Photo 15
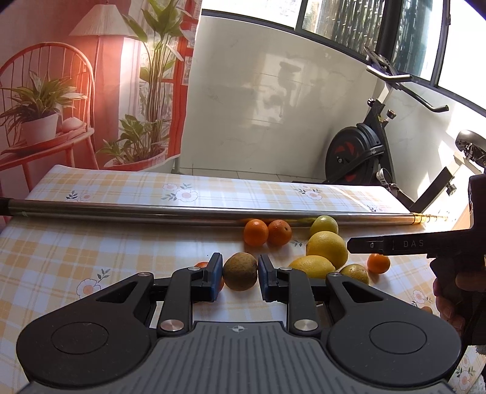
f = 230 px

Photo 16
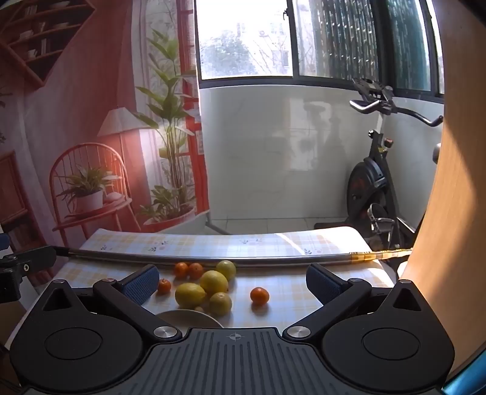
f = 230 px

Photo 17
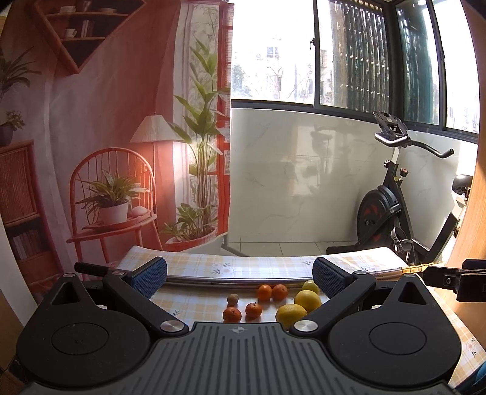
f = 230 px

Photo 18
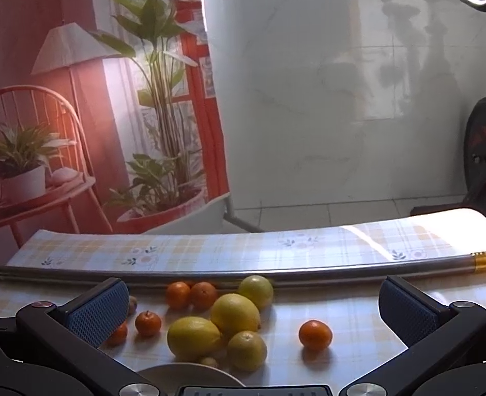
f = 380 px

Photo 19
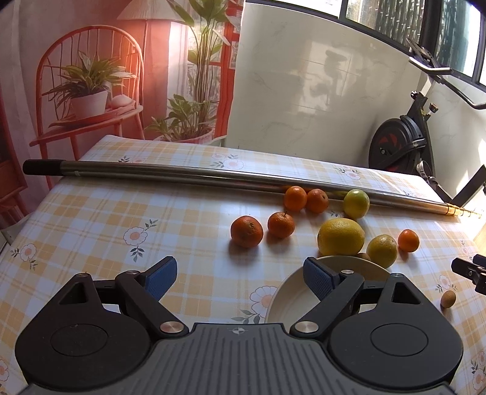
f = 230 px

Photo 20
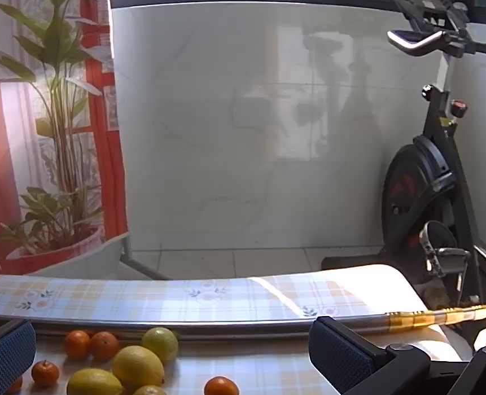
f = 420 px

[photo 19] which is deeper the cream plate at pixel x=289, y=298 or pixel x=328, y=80 Pixel x=328, y=80
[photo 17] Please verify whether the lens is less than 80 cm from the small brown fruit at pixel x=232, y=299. Yes
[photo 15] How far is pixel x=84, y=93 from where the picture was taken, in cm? 58.3 cm
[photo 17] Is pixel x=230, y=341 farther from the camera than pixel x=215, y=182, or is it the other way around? Pixel x=215, y=182
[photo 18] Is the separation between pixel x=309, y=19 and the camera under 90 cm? No
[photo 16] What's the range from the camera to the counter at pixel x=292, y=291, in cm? 47.4 cm
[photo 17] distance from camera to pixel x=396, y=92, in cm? 141.8 cm
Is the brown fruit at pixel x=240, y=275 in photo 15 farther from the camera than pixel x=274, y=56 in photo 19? No
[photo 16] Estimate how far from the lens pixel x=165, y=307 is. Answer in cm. 45.7 cm
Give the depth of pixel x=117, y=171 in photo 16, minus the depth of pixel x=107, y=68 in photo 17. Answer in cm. 33.8 cm
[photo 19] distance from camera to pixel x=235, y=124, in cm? 140.7 cm
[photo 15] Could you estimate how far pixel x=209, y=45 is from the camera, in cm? 103.0 cm
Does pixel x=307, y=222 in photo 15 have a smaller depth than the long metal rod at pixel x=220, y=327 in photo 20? Yes
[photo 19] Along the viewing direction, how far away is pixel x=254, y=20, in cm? 101.5 cm
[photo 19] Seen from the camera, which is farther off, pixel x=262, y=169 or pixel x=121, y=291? Pixel x=262, y=169
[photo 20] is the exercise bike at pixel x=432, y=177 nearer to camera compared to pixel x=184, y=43 Yes
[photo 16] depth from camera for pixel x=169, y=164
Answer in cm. 122.6 cm
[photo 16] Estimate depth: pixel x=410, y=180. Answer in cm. 105.0 cm
